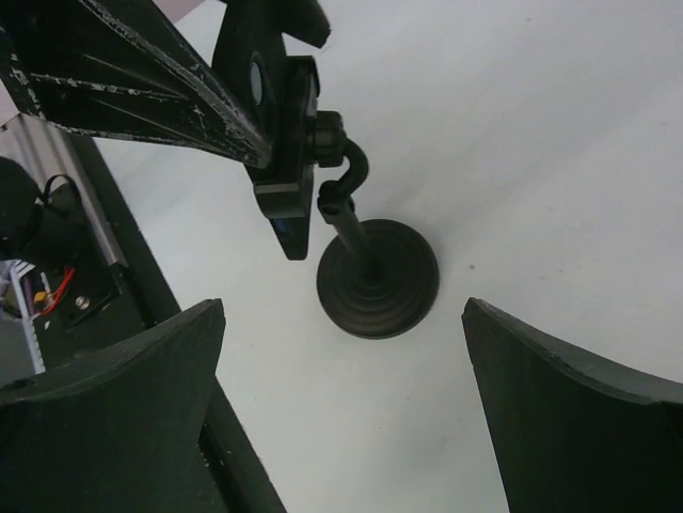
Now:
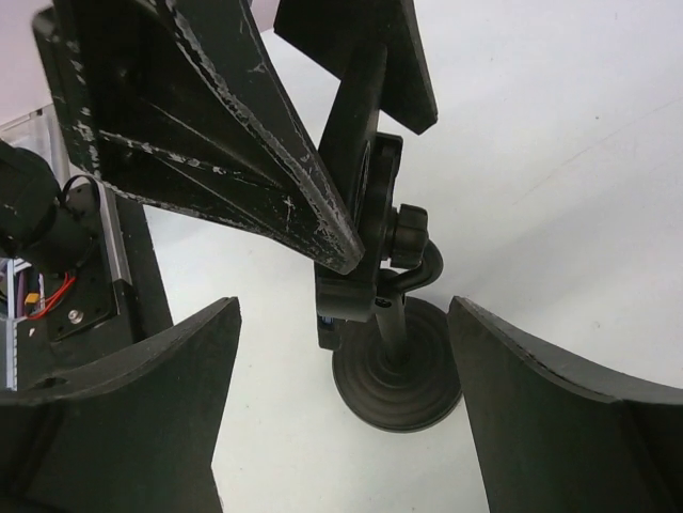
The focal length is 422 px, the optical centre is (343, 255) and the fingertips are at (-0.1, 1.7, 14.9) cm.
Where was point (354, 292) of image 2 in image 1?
[284, 187]
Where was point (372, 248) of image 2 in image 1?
[294, 149]
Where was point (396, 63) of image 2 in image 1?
out of view
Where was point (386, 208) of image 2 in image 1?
[302, 115]
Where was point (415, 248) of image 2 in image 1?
[332, 144]
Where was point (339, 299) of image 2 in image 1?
[274, 197]
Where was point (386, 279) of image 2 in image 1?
[330, 188]
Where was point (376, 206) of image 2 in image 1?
[294, 115]
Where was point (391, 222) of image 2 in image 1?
[309, 127]
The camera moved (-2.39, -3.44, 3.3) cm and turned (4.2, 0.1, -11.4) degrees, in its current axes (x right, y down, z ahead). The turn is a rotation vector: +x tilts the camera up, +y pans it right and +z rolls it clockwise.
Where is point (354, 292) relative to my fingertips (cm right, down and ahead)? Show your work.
Same point in image 1: (284, 187)
Lens distortion: small
Corrected for the turn = (284, 187) rotated by (-4.2, -0.1, 11.4) degrees = (295, 208)
Disparity in y = 208 - 292 = -84 px
Pixels from centre = 208 - 255 = -47 px
Depth = (focal length · move down - pixels from centre · move ahead) / disparity = (422 · (-3.44) - (-47) · 3.3) / (-84) = (-1451.68 - (-155.1)) / (-84) = -1296.58 / (-84) = 15.4 cm
Right of the camera = (x - centre x) · depth / focal length = (354 - 343) · 15.4 / 422 = 0.4 cm
Down from the camera = (y - centre y) · depth / focal length = (292 - 255) · 15.4 / 422 = 1.4 cm
Offset = (right, down, depth) - fingertips = (0.4, 1.4, 15.4) - (-0.1, 1.7, 14.9) = (0.5, -0.3, 0.5) cm
Would closing now pinch that exact spot? maybe
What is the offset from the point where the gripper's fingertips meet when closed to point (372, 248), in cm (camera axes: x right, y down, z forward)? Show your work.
Same point in image 1: (294, 149)
Lens distortion: small
Corrected for the turn = (294, 149) rotated by (-4.2, -0.1, 11.4) degrees = (313, 174)
Disparity in y = 174 - 248 = -74 px
Pixels from centre = 174 - 255 = -81 px
Depth = (focal length · move down - pixels from centre · move ahead) / disparity = (422 · (-3.44) - (-81) · 3.3) / (-74) = (-1451.68 - (-267.3)) / (-74) = -1184.38 / (-74) = 16.0 cm
Right of the camera = (x - centre x) · depth / focal length = (372 - 343) · 16.0 / 422 = 1.1 cm
Down from the camera = (y - centre y) · depth / focal length = (248 - 255) · 16.0 / 422 = -0.3 cm
Offset = (right, down, depth) - fingertips = (1.1, -0.3, 16.0) - (-0.1, 1.7, 14.9) = (1.2, -2.0, 1.1) cm
Would closing now pinch that exact spot? no
